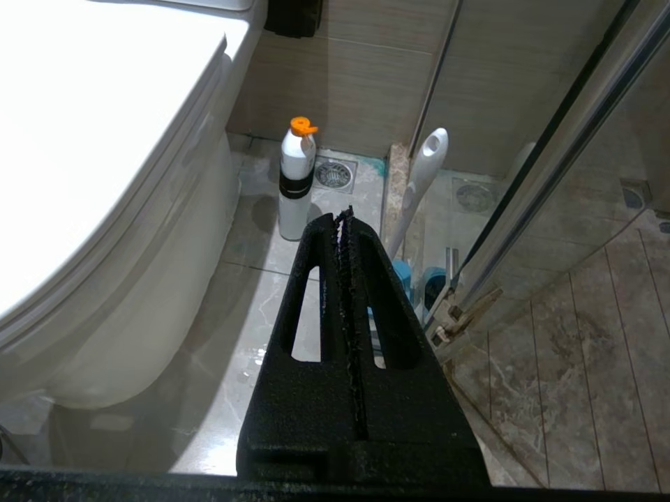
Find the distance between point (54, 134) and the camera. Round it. About 39 centimeters.
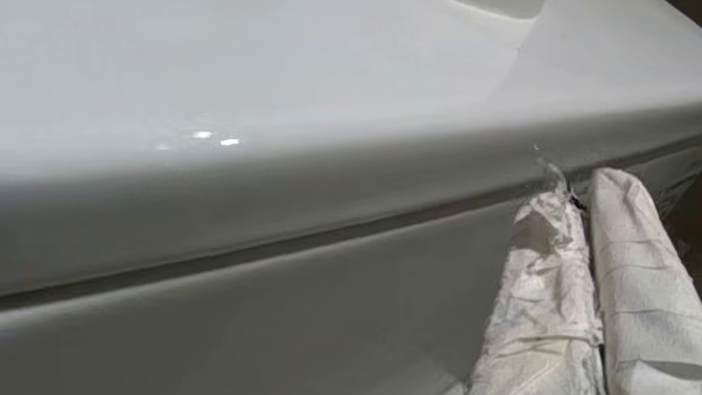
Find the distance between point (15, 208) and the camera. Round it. About 13 centimeters.
